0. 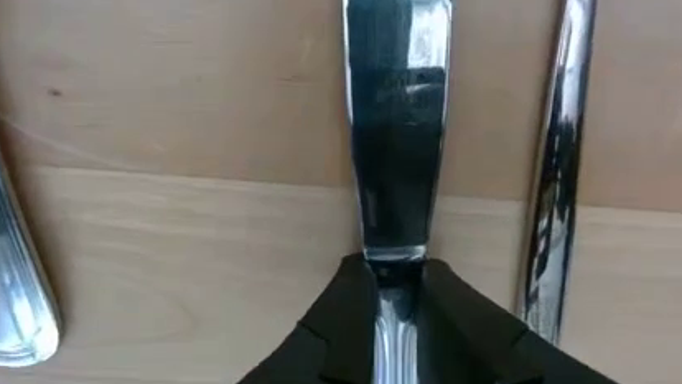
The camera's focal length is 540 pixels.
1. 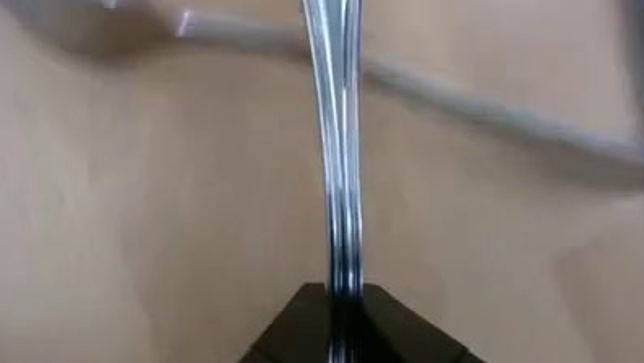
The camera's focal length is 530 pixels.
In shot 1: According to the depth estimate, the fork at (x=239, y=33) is 13.0cm from the camera.
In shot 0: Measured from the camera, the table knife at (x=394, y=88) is 8.6cm away.
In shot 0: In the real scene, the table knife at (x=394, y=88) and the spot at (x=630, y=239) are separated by 5.2cm, point to point.
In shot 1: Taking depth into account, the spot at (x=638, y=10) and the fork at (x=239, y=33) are 11.5cm apart.
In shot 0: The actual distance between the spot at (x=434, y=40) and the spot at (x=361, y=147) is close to 2.1cm.
